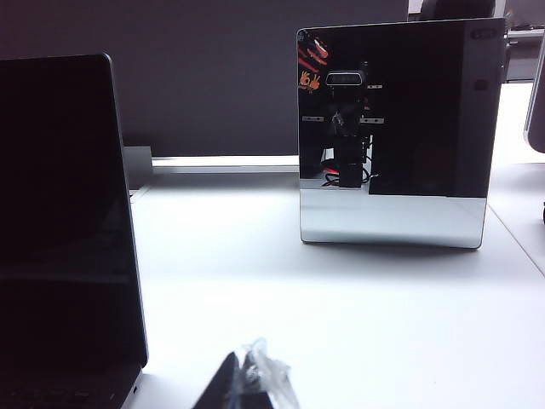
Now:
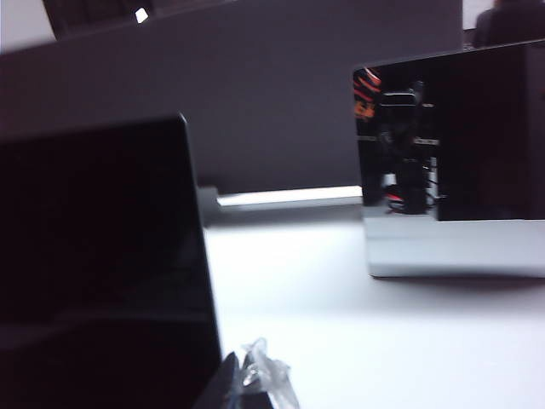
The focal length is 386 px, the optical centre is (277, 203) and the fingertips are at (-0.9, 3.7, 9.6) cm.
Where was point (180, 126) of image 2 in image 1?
[104, 66]
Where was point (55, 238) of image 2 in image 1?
out of view
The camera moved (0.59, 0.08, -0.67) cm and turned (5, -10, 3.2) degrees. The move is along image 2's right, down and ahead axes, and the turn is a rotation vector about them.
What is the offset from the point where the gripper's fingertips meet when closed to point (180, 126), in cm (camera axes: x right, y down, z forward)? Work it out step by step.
In image 1: (104, 66)
Lens distortion: small
With the camera's turn undone = (104, 66) rotated by (-5, 10, -3.2) degrees = (177, 117)
Disparity in y = 117 - 126 = -9 px, too small to triangulate
Estimated depth: about 23.6 cm
Right of the camera = (x - centre x) * depth / focal length = (180 - 277) * 23.6 / 386 = -5.9 cm
Down from the camera = (y - centre y) * depth / focal length = (126 - 203) * 23.6 / 386 = -4.7 cm
From the fingertips = (right, down, depth) - fingertips = (-5.9, -4.7, 23.6) - (-0.9, 3.7, 9.6) = (-5.0, -8.4, 14.0) cm
Between the fingers? no
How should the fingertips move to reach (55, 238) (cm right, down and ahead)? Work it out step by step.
In image 1: out of view, so can't triangulate
Estimated depth: about 25.5 cm
Right of the camera: about -14.5 cm
Down from the camera: about 2.3 cm
From the fingertips = (right, down, depth) - fingertips = (-14.5, 2.3, 25.5) - (-0.9, 3.7, 9.6) = (-13.6, -1.4, 15.9) cm
Between the fingers? no
